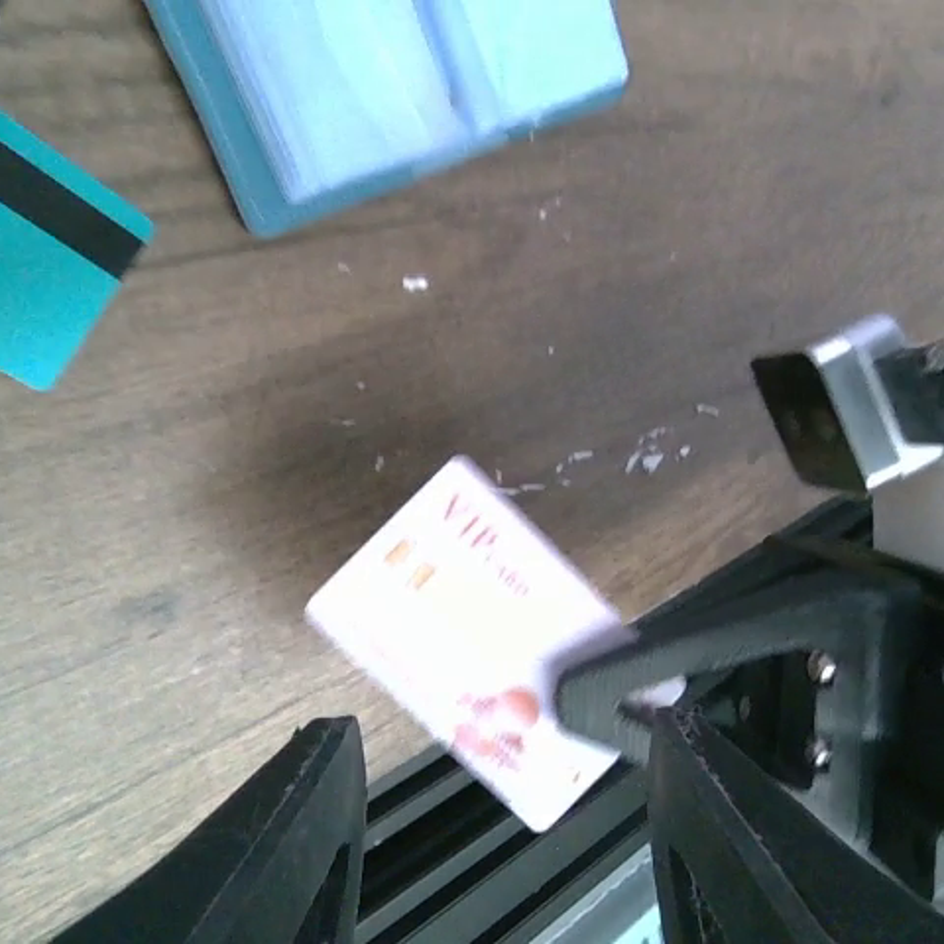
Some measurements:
What's the sideways correction so the jaws line up with the pale pocketed card?
Answer: 0.01 m to the left
Estimate depth: the pale pocketed card.
Answer: 0.19 m
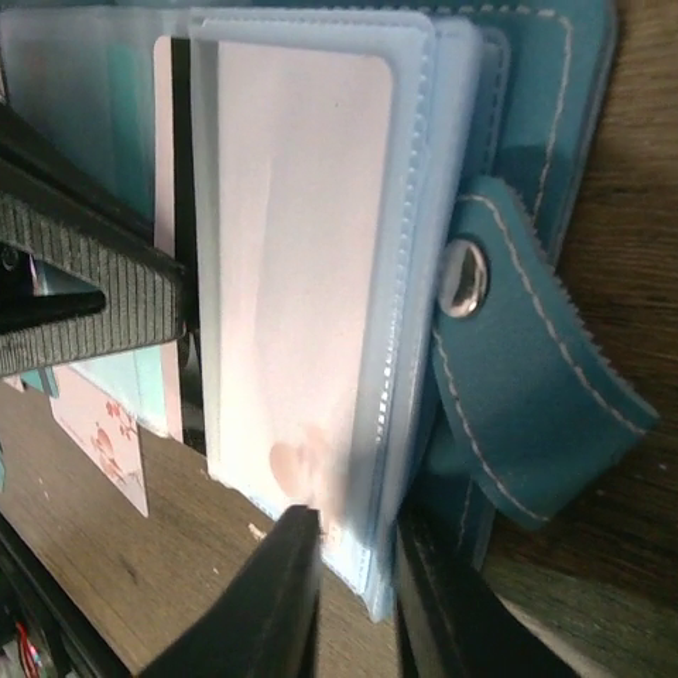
Estimate depth: the pale pocketed card at (305, 113).
Answer: 0.08 m
